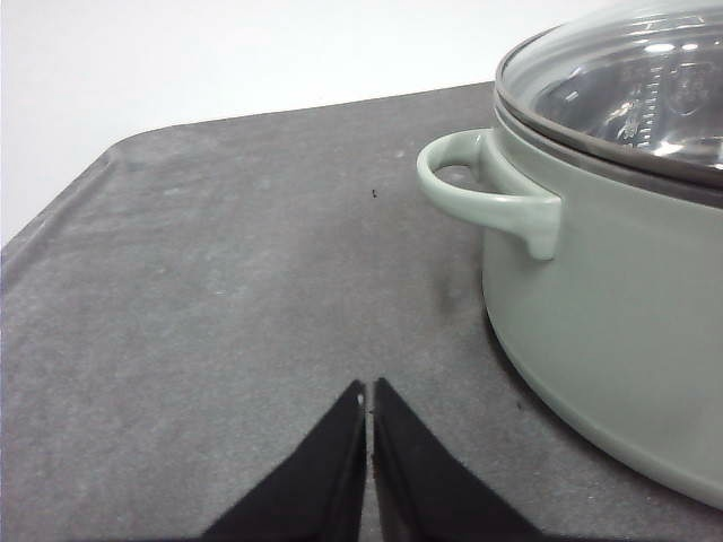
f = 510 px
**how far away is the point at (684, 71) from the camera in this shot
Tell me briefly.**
It's about 294 millimetres away.

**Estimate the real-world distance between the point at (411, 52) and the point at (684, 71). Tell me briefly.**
Looks like 460 millimetres.

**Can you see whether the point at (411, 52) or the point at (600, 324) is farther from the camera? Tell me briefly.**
The point at (411, 52) is the farther one.

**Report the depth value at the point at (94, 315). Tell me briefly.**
The depth is 378 millimetres.

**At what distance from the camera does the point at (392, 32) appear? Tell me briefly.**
It's about 683 millimetres away.

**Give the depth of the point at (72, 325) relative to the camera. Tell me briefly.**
About 370 millimetres.

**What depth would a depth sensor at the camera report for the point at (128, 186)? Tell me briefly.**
Its depth is about 581 millimetres.

